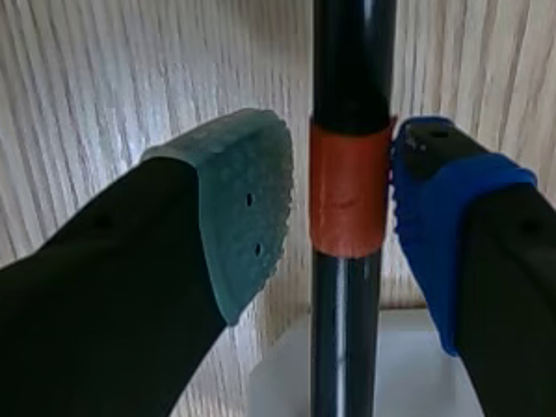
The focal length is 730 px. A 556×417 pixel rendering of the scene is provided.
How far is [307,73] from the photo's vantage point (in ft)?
0.420

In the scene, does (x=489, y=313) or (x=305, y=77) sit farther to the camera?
(x=305, y=77)

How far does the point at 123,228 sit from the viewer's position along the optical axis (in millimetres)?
83

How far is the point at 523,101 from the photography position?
0.422ft

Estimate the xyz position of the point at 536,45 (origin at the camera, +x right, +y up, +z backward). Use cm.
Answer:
(4.5, 2.9, -12.2)

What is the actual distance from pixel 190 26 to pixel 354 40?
40 millimetres

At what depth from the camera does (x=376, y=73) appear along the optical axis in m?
0.096

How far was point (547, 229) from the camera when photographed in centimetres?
7.7

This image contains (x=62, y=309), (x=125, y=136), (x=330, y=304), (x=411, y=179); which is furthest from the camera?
(x=125, y=136)

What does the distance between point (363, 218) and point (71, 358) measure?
47 millimetres

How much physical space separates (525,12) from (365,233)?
4.9 centimetres

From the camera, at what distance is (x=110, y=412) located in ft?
0.256

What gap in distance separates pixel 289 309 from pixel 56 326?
0.095m

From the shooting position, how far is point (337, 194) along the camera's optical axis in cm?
10.5

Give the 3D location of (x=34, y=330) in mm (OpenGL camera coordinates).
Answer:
(-21, -10, -70)

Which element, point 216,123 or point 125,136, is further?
point 125,136

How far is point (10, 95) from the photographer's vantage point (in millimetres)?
132

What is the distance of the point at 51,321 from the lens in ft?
0.235

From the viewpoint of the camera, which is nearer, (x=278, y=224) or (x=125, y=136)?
(x=278, y=224)

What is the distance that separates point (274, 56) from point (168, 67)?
0.72 inches

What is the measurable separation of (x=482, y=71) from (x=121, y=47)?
0.206ft

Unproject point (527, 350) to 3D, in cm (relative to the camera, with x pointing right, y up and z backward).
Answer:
(2.4, -1.4, -7.0)

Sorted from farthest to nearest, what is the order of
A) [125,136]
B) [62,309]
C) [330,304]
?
[125,136] → [330,304] → [62,309]
